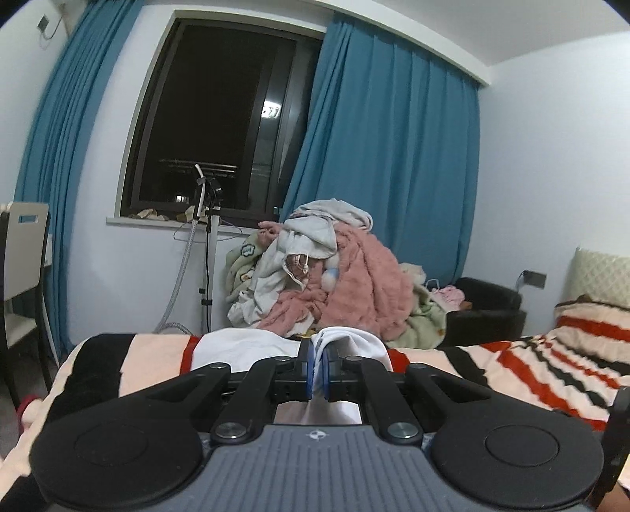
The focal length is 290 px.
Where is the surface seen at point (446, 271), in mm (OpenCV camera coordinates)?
(949, -25, 2022)

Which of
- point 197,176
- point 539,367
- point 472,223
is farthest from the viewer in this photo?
point 472,223

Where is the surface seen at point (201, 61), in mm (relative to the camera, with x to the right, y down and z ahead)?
(-728, -1337, 1376)

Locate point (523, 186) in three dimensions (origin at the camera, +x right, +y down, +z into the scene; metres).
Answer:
(1.363, -0.587, 1.535)

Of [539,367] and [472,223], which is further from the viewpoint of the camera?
[472,223]

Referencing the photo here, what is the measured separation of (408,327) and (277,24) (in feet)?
6.639

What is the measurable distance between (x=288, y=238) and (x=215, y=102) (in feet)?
3.452

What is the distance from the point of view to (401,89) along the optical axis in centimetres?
164.1

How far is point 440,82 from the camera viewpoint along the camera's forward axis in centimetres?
171.5

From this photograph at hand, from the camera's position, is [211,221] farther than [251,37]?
No

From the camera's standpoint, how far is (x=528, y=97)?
1.375m

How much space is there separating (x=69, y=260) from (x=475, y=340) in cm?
224.5

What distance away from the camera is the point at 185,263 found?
124.9 cm

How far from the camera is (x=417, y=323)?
134.4 centimetres

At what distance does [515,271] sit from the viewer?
1597 mm

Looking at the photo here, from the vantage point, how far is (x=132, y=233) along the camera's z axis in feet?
4.502

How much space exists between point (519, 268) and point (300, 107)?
5.695 ft

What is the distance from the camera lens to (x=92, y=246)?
4.241 ft

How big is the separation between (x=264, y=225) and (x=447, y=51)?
1.857m

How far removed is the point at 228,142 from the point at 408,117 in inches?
45.86

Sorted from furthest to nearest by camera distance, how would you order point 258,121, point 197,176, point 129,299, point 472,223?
point 472,223, point 258,121, point 129,299, point 197,176

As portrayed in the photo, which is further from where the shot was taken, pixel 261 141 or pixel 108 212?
pixel 261 141

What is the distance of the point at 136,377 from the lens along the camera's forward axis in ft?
1.224
